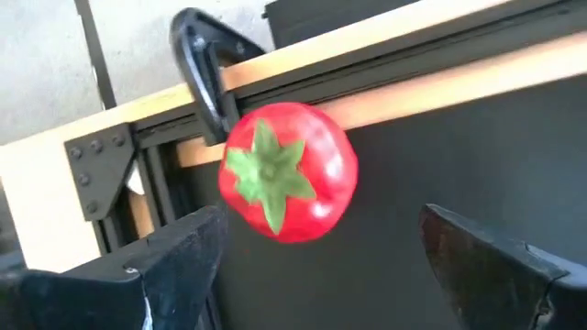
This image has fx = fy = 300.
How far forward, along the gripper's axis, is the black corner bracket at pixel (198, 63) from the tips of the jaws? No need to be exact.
About 73 millimeters.
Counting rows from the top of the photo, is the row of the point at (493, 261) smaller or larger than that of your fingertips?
Larger.
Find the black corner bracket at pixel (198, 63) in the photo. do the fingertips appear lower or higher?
Lower.
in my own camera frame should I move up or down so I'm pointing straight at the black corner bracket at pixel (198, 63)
Up.
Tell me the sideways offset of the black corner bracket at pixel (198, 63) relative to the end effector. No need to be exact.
Left: 63 millimeters.
